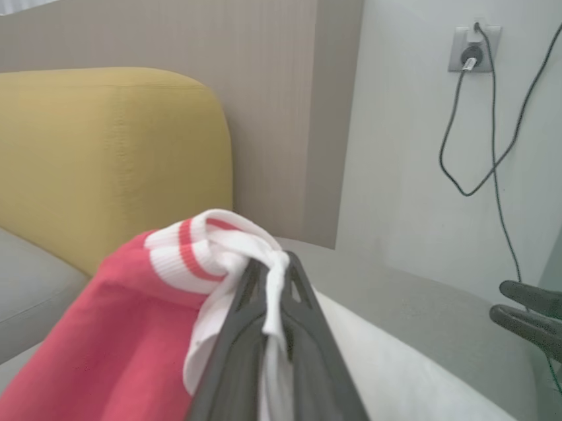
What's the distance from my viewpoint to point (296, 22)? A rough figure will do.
60cm
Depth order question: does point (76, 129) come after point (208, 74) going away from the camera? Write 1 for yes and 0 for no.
0
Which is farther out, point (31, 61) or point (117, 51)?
Point (31, 61)
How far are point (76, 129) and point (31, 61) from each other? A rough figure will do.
78cm
